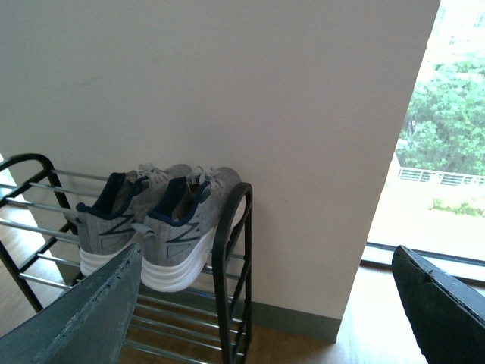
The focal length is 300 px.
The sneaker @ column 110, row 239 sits 37.9 cm from the gripper's fingertips.
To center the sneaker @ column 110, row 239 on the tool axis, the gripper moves 19.5 cm left and 20.7 cm down.
